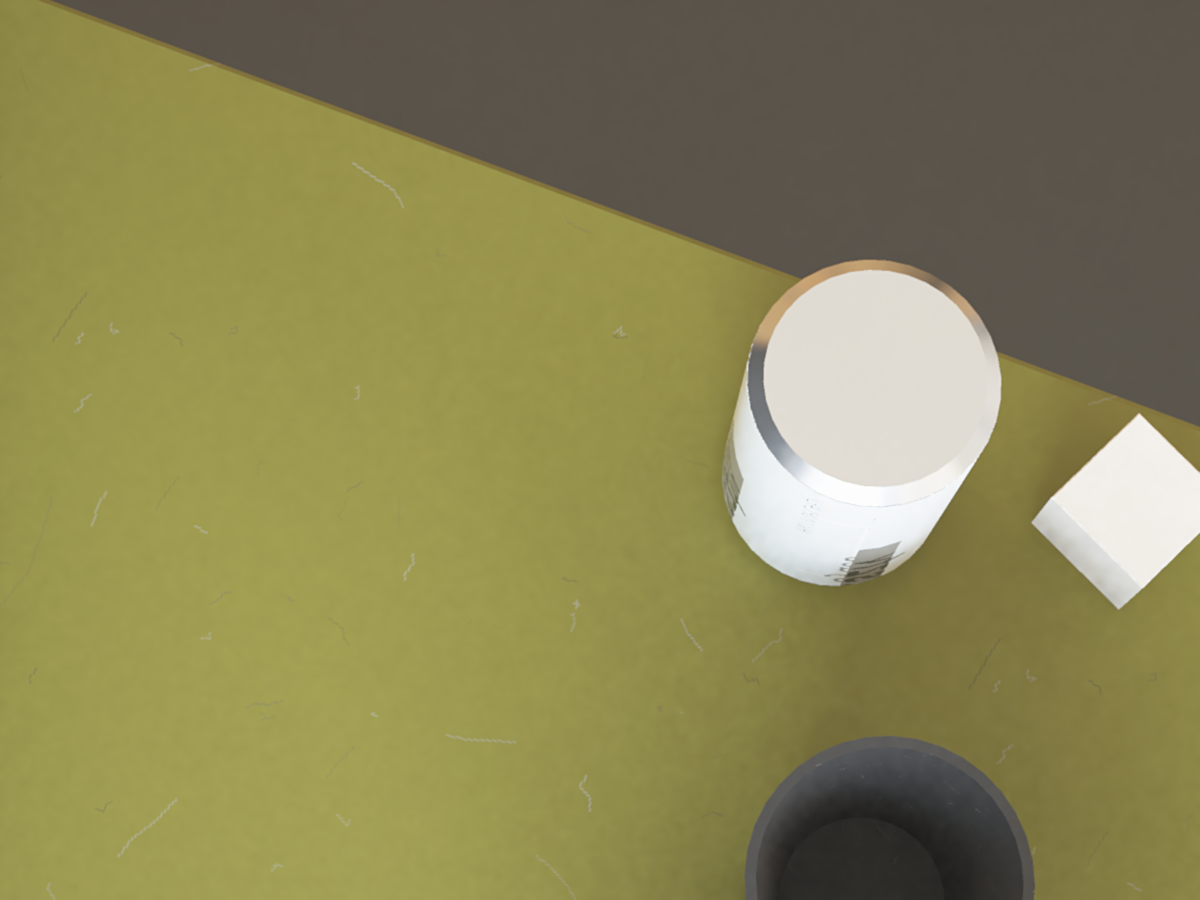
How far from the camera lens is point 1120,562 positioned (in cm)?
82.8

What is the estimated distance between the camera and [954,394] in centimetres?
74.9

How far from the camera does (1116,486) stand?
83.3 cm

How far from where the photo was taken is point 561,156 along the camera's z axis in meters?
1.643

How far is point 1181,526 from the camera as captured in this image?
83.0 centimetres

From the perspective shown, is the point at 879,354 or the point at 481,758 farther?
the point at 481,758

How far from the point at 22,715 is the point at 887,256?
0.870 metres

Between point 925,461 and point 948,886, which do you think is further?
point 948,886

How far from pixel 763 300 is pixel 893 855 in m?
0.171

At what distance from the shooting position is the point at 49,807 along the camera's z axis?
0.843 meters

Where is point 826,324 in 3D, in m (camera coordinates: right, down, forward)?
(0.059, -0.032, 0.753)

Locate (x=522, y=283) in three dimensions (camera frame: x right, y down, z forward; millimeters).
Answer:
(-23, -50, 881)

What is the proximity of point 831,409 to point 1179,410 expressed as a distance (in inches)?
35.68

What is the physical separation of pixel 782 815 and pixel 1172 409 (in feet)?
2.887

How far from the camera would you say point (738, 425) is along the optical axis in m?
0.790

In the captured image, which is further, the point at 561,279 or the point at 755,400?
the point at 561,279

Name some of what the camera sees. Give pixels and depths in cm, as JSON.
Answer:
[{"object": "block", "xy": [1125, 511], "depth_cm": 83.1}]

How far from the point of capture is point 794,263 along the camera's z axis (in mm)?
1631
